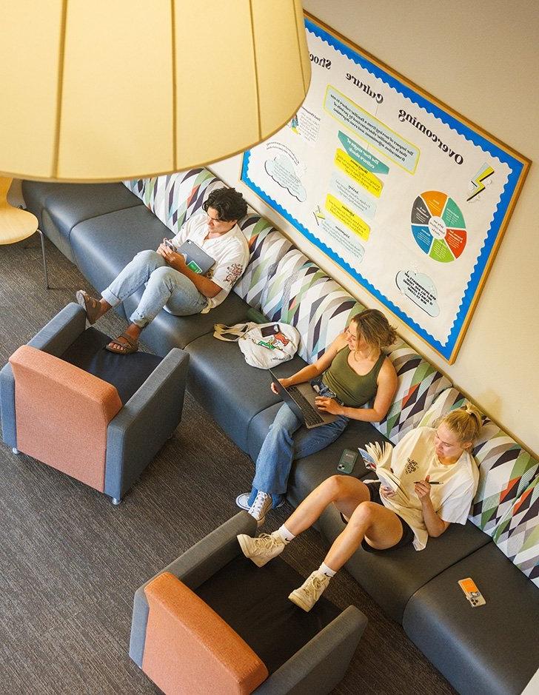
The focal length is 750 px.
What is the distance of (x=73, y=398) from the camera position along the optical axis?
341 cm

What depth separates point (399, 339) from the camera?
399 cm

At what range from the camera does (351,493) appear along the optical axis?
3.43 m

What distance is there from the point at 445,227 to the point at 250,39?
9.86 feet

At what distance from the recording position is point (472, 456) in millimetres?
3543

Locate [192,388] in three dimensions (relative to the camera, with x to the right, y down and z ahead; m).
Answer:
(-0.43, 0.23, 4.23)

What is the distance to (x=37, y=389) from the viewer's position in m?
3.49

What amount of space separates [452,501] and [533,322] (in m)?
0.89

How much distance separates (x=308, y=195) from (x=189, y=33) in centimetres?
375

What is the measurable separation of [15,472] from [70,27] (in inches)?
142

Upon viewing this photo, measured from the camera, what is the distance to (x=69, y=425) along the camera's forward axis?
357 centimetres

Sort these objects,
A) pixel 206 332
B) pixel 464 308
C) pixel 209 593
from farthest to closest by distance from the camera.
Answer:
pixel 206 332, pixel 464 308, pixel 209 593

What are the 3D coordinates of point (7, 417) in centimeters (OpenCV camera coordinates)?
(-130, 35, 374)

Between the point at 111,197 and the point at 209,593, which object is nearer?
the point at 209,593

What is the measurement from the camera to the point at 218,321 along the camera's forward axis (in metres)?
4.37

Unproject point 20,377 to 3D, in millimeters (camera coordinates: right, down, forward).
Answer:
(-1164, 142, 3506)

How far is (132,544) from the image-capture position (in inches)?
143

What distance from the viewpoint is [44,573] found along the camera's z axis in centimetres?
348

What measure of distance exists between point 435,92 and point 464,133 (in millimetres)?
251

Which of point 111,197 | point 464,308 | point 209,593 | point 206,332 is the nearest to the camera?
point 209,593

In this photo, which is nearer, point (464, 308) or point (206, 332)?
point (464, 308)

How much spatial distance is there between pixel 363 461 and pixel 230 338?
1044mm

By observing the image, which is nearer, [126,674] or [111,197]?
[126,674]
